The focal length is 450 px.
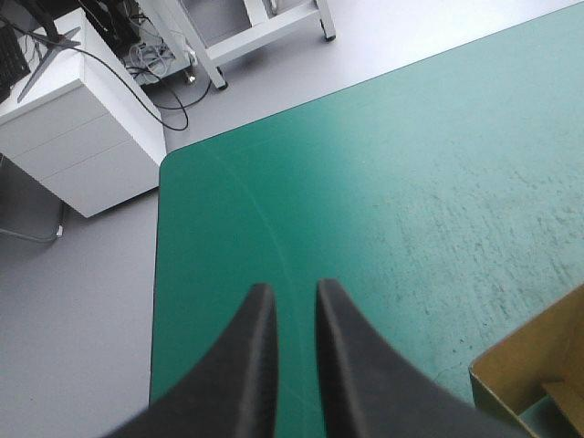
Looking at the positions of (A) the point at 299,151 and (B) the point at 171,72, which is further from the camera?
(B) the point at 171,72

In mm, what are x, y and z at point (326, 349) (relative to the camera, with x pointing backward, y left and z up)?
(-93, -8, -31)

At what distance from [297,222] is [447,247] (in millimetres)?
195

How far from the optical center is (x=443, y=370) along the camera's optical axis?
0.460 metres

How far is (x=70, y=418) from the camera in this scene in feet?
4.518

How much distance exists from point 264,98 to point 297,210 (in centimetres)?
132.5

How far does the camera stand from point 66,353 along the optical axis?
1.513 m

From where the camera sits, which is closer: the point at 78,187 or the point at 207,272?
the point at 207,272

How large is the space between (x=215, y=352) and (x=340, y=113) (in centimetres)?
64.5

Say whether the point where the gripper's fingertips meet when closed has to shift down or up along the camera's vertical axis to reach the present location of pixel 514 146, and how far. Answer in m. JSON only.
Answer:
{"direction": "up", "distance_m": 0.095}

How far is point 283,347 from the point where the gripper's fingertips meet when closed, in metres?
0.433

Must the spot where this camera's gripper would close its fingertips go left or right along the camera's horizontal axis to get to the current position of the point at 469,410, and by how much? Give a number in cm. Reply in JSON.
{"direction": "right", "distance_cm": 2.3}

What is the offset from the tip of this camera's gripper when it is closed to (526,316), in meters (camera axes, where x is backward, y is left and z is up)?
(-0.343, -0.241, -0.090)

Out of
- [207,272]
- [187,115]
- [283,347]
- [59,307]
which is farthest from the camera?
[187,115]

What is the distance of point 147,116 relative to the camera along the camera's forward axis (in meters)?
1.807

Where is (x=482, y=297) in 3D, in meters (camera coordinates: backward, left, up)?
(-0.486, -0.207, -0.108)

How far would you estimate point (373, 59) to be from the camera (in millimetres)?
1778

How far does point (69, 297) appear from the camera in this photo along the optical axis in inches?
64.78

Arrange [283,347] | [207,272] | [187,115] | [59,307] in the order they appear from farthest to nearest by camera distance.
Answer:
1. [187,115]
2. [59,307]
3. [207,272]
4. [283,347]

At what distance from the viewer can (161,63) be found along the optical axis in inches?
80.03

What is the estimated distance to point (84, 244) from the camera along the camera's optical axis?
1776 mm

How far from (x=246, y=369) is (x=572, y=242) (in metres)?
0.513

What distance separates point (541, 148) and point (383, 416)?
584 mm

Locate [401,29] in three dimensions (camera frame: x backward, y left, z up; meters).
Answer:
(-1.820, -0.454, 0.670)

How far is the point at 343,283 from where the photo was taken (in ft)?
1.794

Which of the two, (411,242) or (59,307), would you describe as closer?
(411,242)

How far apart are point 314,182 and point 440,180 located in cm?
17.0
